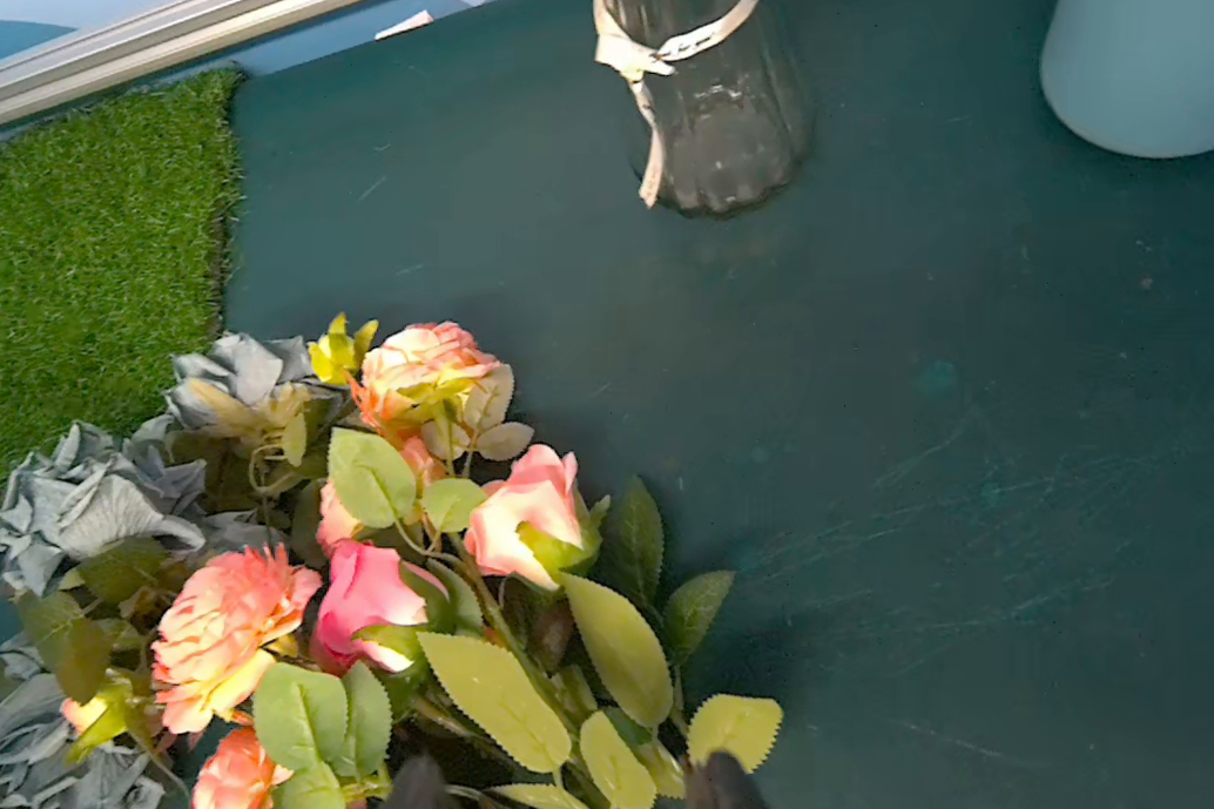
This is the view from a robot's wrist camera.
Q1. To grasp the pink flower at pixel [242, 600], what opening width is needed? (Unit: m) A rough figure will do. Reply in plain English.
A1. Roughly 0.05 m.

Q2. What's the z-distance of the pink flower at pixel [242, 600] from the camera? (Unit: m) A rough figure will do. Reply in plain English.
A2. That's 0.32 m.

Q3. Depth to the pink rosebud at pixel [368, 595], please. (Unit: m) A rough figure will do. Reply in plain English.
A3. Around 0.34 m.

